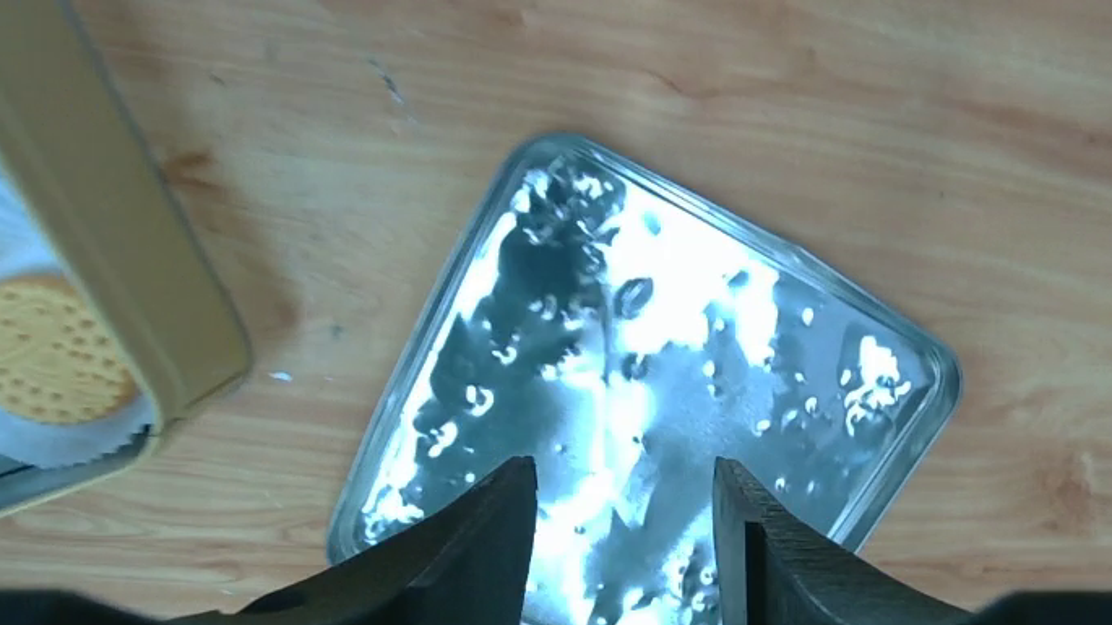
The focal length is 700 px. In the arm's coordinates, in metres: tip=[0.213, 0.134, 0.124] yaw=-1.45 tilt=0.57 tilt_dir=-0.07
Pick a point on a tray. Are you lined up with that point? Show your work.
Tray: pixel (640, 341)
Where the gripper would land: (598, 350)
Gap right in the image ≈ 0.014 m
Gap up in the image ≈ 0.002 m
Image right, in the arm's axes = (cos(yaw), sin(yaw)) = (cos(-1.45), sin(-1.45)) = (0.121, -0.993)
Image up, in the arm's axes = (-sin(yaw), cos(yaw)) = (0.993, 0.121)
Move = gap right × image right + gap up × image up = 0.014 × (0.121, -0.993) + 0.002 × (0.993, 0.121) = (0.004, -0.014) m
Goal = tip + move = (0.213, 0.134) + (0.004, -0.014) = (0.217, 0.120) m
Length of the move = √(0.004² + (-0.014)²) = 0.015 m
Lined up (within 0.02 m)? 0.015 < 0.02, so yes
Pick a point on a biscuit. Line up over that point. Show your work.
Biscuit: pixel (47, 366)
Where the gripper would land: (598, 350)
Gap right in the image ≈ -0.176 m
Gap up in the image ≈ 0.003 m
Image right, in the arm's axes = (cos(yaw), sin(yaw)) = (cos(-1.45), sin(-1.45)) = (0.121, -0.993)
Image up, in the arm's axes = (-sin(yaw), cos(yaw)) = (0.993, 0.121)
Move = gap right × image right + gap up × image up = -0.176 × (0.121, -0.993) + 0.003 × (0.993, 0.121) = (-0.018, 0.175) m
Goal = tip + move = (0.213, 0.134) + (-0.018, 0.175) = (0.195, 0.309) m
Length of the move = √((-0.018)² + 0.175²) = 0.176 m
Lined up to begin with (within 0.02 m)? 0.176 ≥ 0.02, so no
